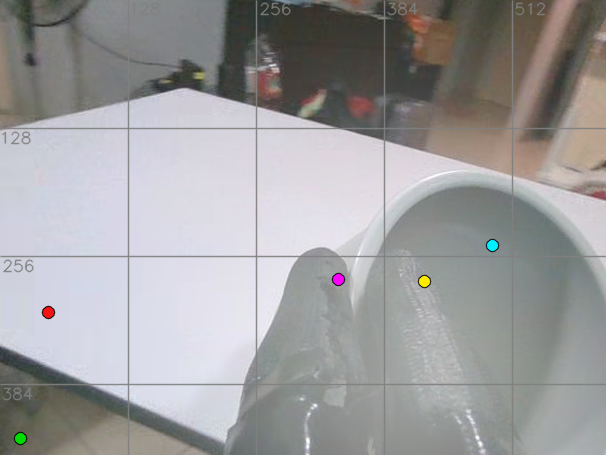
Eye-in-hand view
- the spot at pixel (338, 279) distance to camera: 7.7 cm
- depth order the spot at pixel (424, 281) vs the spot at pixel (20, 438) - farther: the spot at pixel (20, 438)
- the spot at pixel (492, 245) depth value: 11.4 cm
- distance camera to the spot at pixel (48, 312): 32.1 cm
